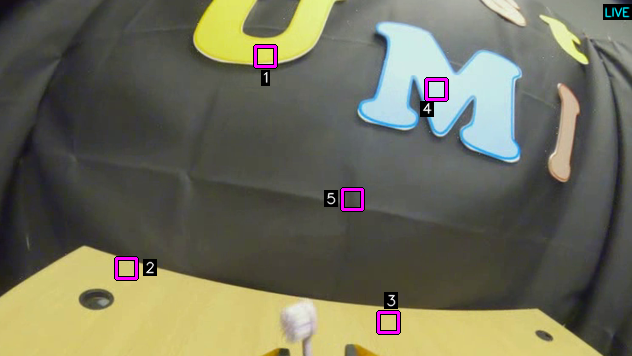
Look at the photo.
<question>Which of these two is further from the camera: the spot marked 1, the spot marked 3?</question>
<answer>the spot marked 1</answer>
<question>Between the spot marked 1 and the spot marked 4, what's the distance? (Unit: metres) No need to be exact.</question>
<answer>0.34 metres</answer>
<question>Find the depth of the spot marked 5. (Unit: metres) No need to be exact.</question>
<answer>0.50 metres</answer>
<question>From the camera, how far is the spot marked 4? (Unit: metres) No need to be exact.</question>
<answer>0.50 metres</answer>
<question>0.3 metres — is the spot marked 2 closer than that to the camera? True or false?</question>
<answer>false</answer>
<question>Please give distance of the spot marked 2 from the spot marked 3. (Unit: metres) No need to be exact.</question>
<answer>0.52 metres</answer>
